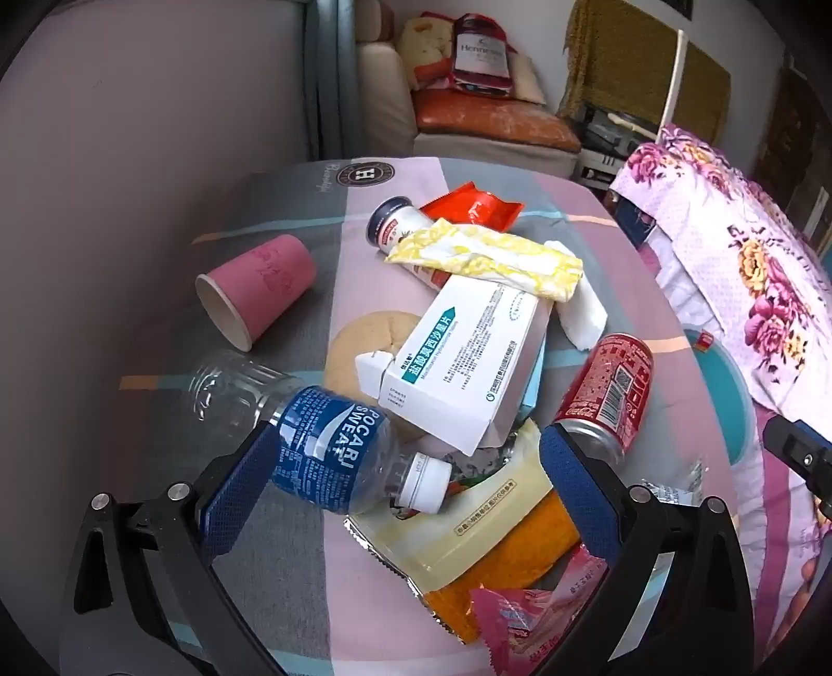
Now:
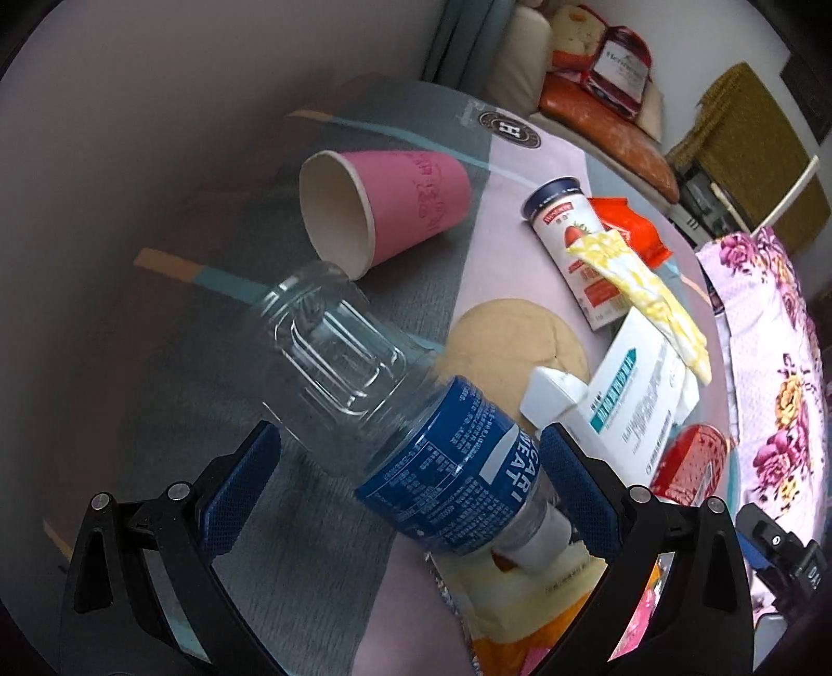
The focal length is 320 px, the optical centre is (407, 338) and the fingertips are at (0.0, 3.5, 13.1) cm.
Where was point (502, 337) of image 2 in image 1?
[351, 347]
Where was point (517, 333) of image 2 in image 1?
[361, 339]
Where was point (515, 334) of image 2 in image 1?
[360, 340]
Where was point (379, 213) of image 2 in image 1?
[239, 304]
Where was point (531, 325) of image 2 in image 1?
[371, 329]
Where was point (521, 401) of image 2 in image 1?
[360, 385]
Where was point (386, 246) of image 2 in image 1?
[258, 322]
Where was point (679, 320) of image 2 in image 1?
[516, 261]
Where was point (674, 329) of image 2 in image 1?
[502, 273]
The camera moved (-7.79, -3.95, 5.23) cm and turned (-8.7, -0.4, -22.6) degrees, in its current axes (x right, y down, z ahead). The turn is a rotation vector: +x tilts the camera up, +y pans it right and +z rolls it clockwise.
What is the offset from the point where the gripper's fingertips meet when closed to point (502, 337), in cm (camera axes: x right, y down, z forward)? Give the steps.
In image 1: (351, 347)
Lens distortion: small
With the camera's turn undone = (351, 347) rotated by (8.7, 0.4, 22.6) degrees = (363, 277)
Disparity in x = 363 - 502 = -139 px
Pixels from centre = 363 - 407 = -44 px
Depth = (focal length * move right - pixels from centre * move ahead) / disparity = (320 * (-7.79) - (-44) * 5.23) / (-139) = (-2492.8 - (-230.12)) / (-139) = -2262.68 / (-139) = 16.3 cm
Right of the camera ≈ 5.0 cm
Down from the camera ≈ -0.1 cm
Offset = (right, down, depth) - fingertips = (5.0, -0.1, 16.3) - (0.0, 3.5, 13.1) = (5.0, -3.6, 3.2) cm
Would closing now pinch that exact spot? no
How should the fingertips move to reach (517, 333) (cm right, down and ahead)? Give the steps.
In image 1: (361, 339)
Lens distortion: small
With the camera's turn undone = (361, 339) rotated by (8.7, 0.4, 22.6) degrees = (375, 274)
Disparity in x = 375 - 517 = -142 px
Pixels from centre = 375 - 407 = -32 px
Depth = (focal length * move right - pixels from centre * move ahead) / disparity = (320 * (-7.79) - (-32) * 5.23) / (-142) = (-2492.8 - (-167.36)) / (-142) = -2325.44 / (-142) = 16.4 cm
Right of the camera ≈ 5.9 cm
Down from the camera ≈ -0.3 cm
Offset = (right, down, depth) - fingertips = (5.9, -0.3, 16.4) - (0.0, 3.5, 13.1) = (5.9, -3.8, 3.3) cm
Would closing now pinch that exact spot? no
